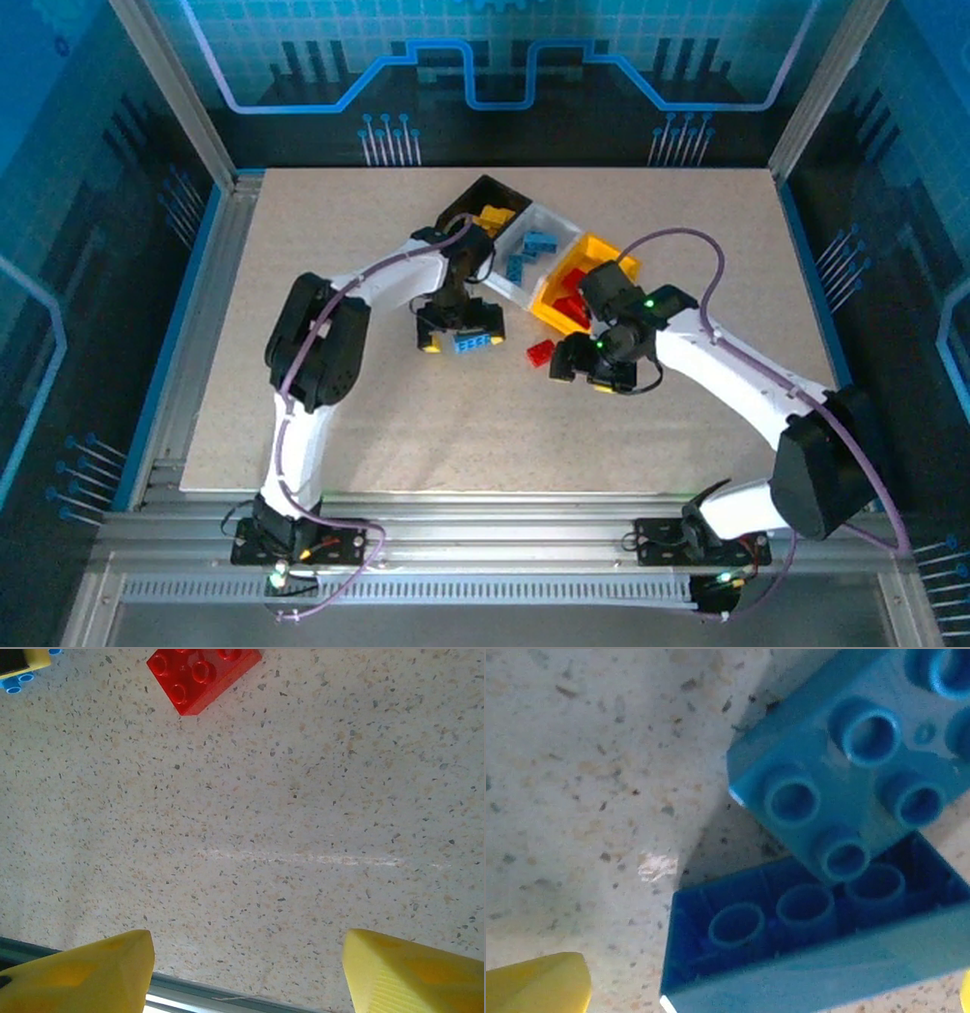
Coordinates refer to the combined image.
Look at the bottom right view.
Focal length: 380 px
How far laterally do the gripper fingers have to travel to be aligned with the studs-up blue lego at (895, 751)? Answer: right by 0.8 in
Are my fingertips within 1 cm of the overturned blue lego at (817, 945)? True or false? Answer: false
